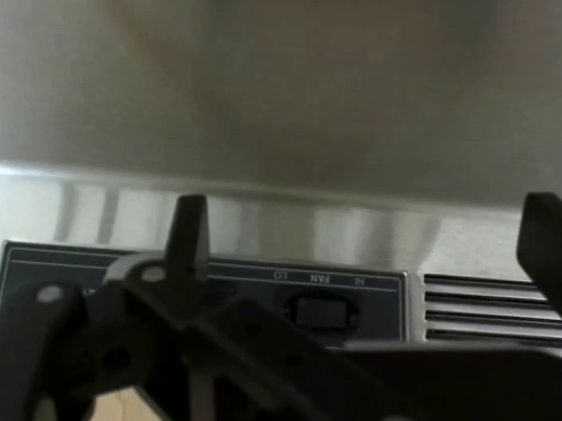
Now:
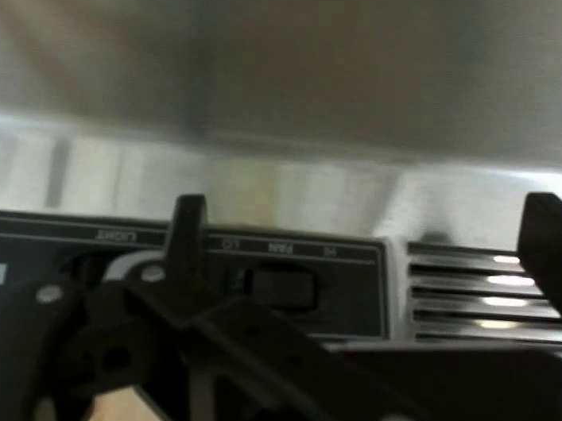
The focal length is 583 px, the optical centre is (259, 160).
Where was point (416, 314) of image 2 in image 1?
[429, 332]
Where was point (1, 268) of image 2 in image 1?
hidden
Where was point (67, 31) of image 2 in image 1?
[154, 121]
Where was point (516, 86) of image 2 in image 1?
[516, 153]
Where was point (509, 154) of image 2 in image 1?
[514, 199]
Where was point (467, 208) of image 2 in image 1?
[476, 244]
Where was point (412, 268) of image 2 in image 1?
[429, 295]
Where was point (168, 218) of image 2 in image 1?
[231, 255]
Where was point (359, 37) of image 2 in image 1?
[382, 122]
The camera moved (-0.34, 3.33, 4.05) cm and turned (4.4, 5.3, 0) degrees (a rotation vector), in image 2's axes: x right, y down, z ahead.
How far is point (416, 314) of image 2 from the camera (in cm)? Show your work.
In image 1: (429, 332)
Lens distortion: small
Corrected for the turn = (429, 332) rotated by (-4.4, -5.3, 0) degrees = (375, 377)
Parallax in y = 377 - 314 = 63 px
Pixels from centre = 377 - 160 = 217 px
Depth = (focal length * move down - pixels from centre * move ahead) / parallax = (583 * 3.33 - 217 * 4.05) / 63 = (1941.39 - 878.85) / 63 = 1062.54 / 63 = 16.9 cm
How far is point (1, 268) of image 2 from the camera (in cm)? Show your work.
In image 1: hidden, so can't triangulate
Estimated depth ~ 15.0 cm
